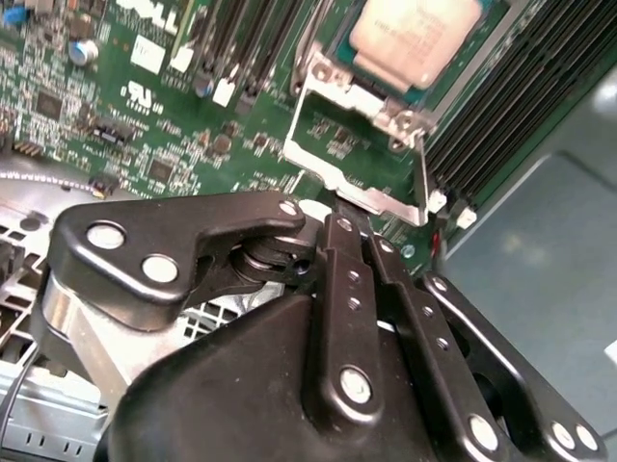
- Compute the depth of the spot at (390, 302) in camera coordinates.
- 10.2 cm
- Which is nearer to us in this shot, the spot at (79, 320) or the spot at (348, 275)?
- The spot at (79, 320)
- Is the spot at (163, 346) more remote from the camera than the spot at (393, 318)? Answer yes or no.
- No
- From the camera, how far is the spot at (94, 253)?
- 6.6 cm
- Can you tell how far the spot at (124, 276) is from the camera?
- 6.6 cm
